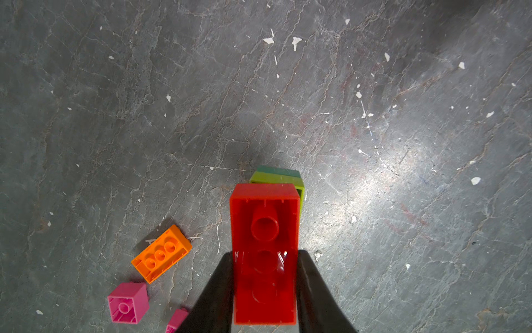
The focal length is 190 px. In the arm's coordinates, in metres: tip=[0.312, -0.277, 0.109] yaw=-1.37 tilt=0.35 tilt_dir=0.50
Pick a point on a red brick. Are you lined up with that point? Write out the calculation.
Red brick: at (265, 219)
Where the gripper would land: (265, 264)
Offset right in the picture ≈ 0.002 m
Offset up in the picture ≈ 0.028 m
Picture right, in the arm's axes = (cos(yaw), sin(yaw)) = (cos(-1.37), sin(-1.37)) = (0.199, -0.980)
Picture up, in the arm's axes = (-sin(yaw), cos(yaw)) = (0.980, 0.199)
Move = offset right * picture right + offset up * picture up = 0.002 * (0.199, -0.980) + 0.028 * (0.980, 0.199) = (0.028, 0.004) m
Goal = tip + move = (0.312, -0.277) + (0.028, 0.004) = (0.340, -0.273) m
Length of the move = sqrt(0.028^2 + 0.004^2) = 0.028 m
Lined up (within 0.02 m)? 0.028 >= 0.02, so no
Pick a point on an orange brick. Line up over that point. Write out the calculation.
Orange brick: at (161, 253)
Where the gripper would land: (265, 264)
Offset right in the picture ≈ -0.127 m
Offset up in the picture ≈ -0.060 m (measured parallel to the ground, though from here the point appears above the landing spot)
Picture right, in the arm's axes = (cos(yaw), sin(yaw)) = (cos(-1.37), sin(-1.37)) = (0.199, -0.980)
Picture up, in the arm's axes = (-sin(yaw), cos(yaw)) = (0.980, 0.199)
Move = offset right * picture right + offset up * picture up = -0.127 * (0.199, -0.980) + (-0.060) * (0.980, 0.199) = (-0.084, 0.113) m
Goal = tip + move = (0.312, -0.277) + (-0.084, 0.113) = (0.228, -0.164) m
Length of the move = sqrt((-0.084)^2 + 0.113^2) = 0.141 m
Lined up already (within 0.02 m)? 0.141 >= 0.02, so no
